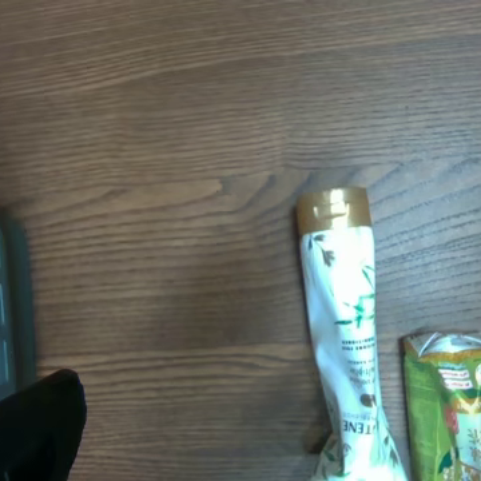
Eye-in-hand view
Input: What is the depth value of the tube at (345, 333) in millimeters?
Output: 260
Input: What is the depth value of the packet at (450, 409) in millimeters?
Output: 263
Input: Give the two-axis move, ignoring depth, that centers the gripper on the packet at (450, 409). In millimeters, please.
Output: 90 right and 135 down
Input: If I wanted my jaws lined up with the tube at (345, 333), how far would I slide sideways in millimeters?
Output: 25 right
